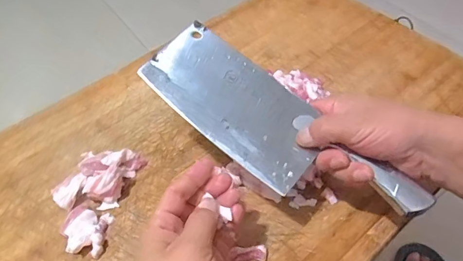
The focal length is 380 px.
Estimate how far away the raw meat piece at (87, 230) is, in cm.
38.1
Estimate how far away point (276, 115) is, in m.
0.348
